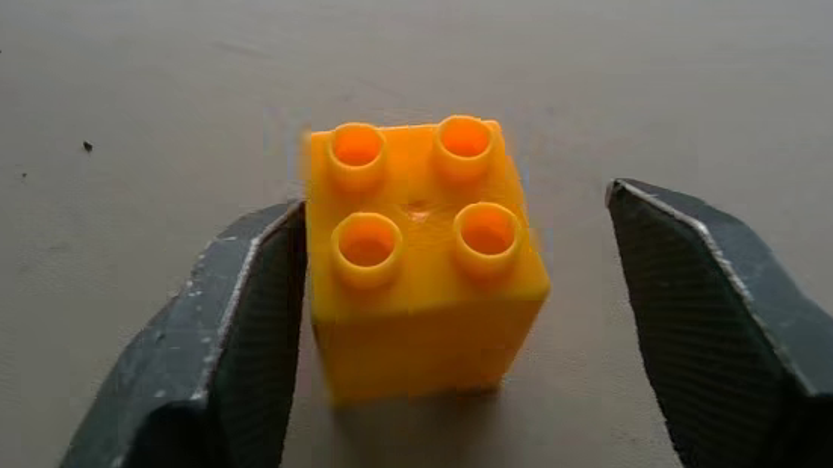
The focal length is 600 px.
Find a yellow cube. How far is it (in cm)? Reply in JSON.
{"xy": [421, 255], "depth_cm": 8.4}
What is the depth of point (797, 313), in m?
0.062
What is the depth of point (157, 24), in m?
0.166
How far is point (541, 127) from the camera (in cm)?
14.5
